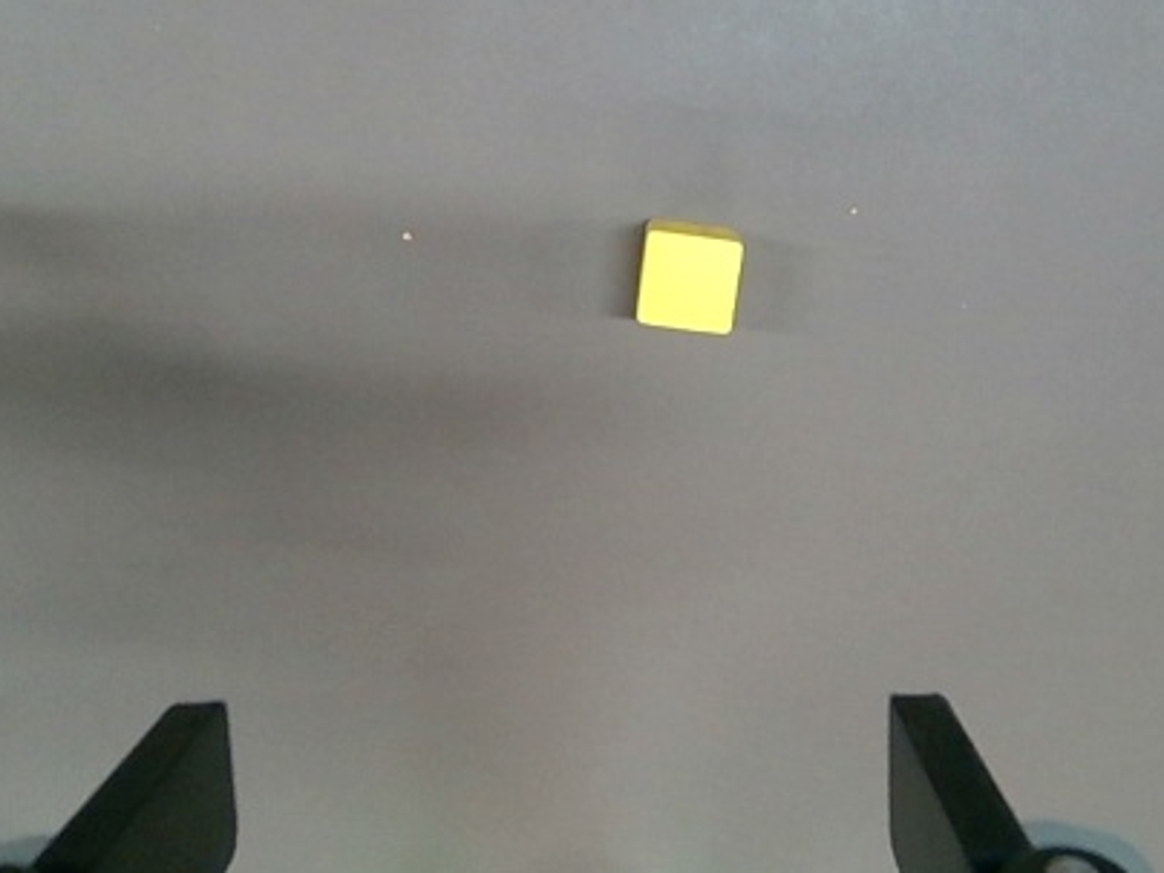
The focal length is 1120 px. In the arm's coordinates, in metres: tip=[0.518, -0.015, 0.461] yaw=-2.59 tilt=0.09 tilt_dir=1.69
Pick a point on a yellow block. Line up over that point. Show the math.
Yellow block: at (690, 263)
Where the gripper would land: (638, 255)
Gap right in the image: about 0.028 m
Gap up in the image: about 0.003 m
Image right, in the arm's axes = (cos(yaw), sin(yaw)) = (cos(-2.59), sin(-2.59)) = (-0.852, -0.524)
Image up, in the arm's axes = (-sin(yaw), cos(yaw)) = (0.524, -0.852)
Move = gap right * image right + gap up * image up = 0.028 * (-0.852, -0.524) + 0.003 * (0.524, -0.852) = (-0.022, -0.017) m
New position = tip + move = (0.518, -0.015) + (-0.022, -0.017) = (0.496, -0.032) m
Length of the move = sqrt((-0.022)^2 + (-0.017)^2) = 0.028 m
Lined up to begin with (within 0.02 m)? 0.028 >= 0.02, so no
